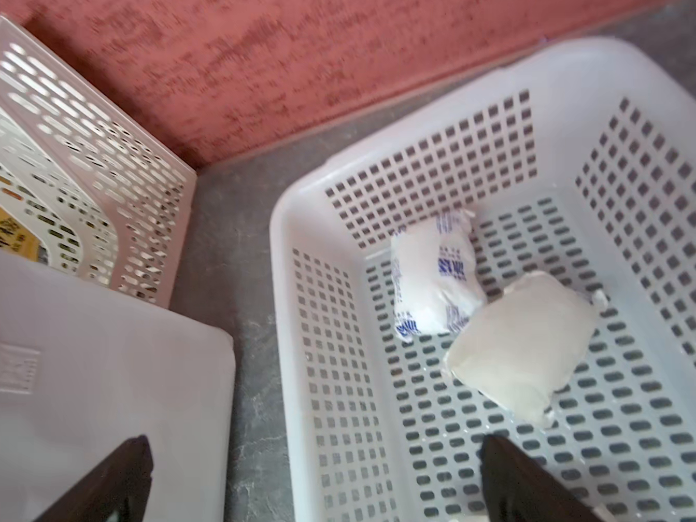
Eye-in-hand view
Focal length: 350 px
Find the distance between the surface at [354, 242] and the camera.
~13.2 inches
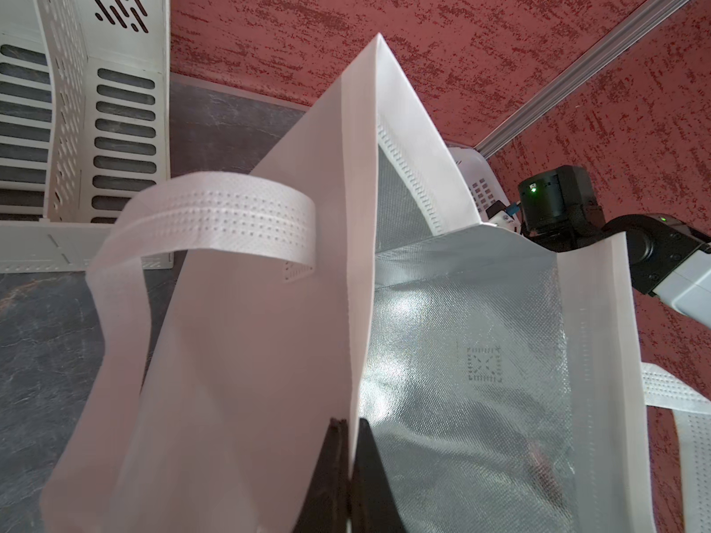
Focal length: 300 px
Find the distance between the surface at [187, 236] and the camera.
~3.6 inches
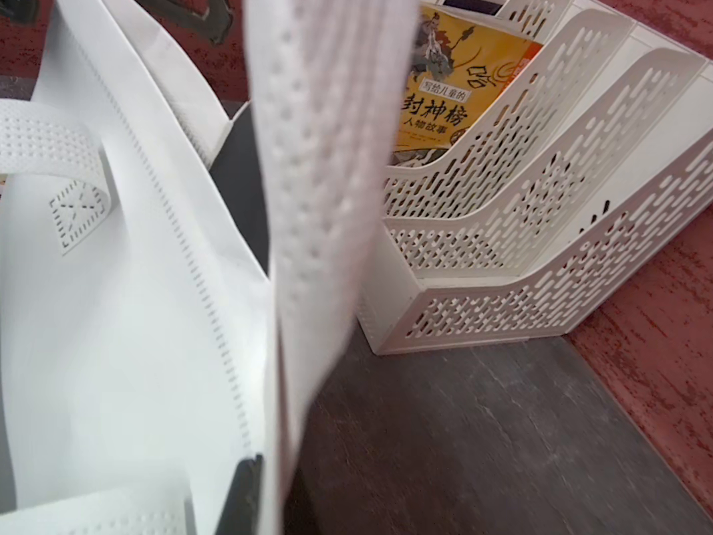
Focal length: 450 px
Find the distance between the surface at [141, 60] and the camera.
~5.1 inches
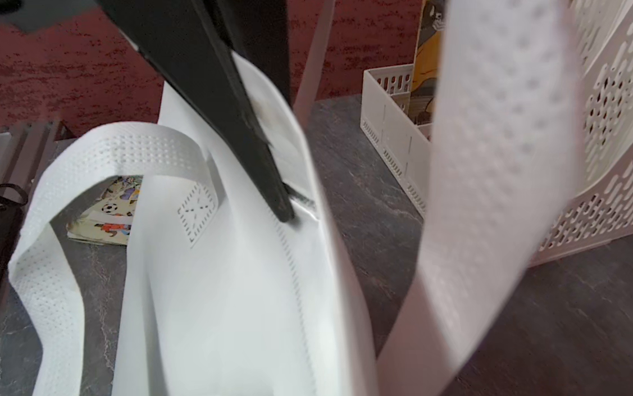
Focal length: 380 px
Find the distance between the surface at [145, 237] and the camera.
~7.8 inches
